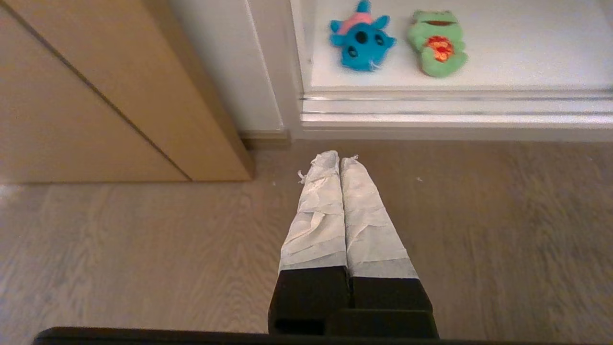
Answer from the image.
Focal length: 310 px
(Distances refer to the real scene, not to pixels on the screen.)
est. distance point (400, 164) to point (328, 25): 46.9 cm
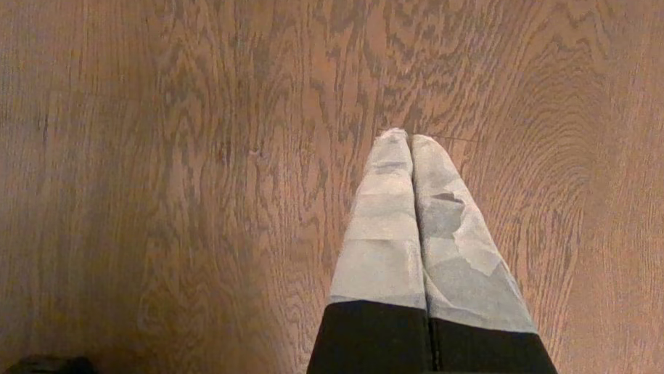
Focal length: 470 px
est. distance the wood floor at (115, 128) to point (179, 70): 10.9 cm
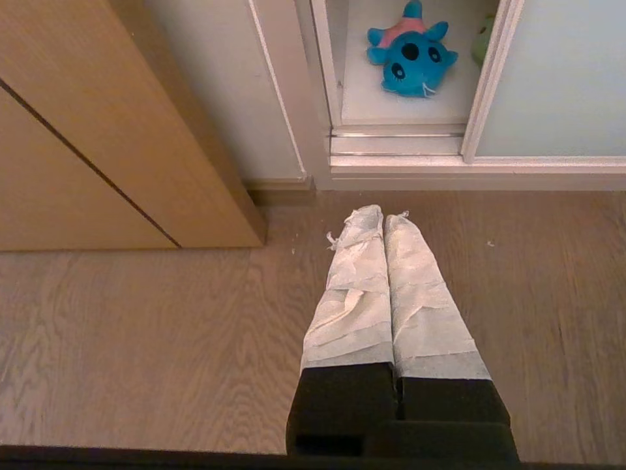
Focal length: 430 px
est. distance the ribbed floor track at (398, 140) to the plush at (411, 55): 15.9 cm
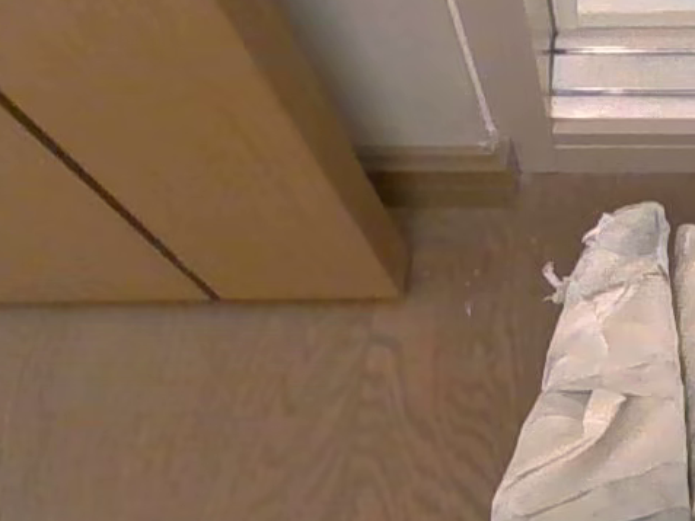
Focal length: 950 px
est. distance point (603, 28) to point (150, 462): 53.9 cm
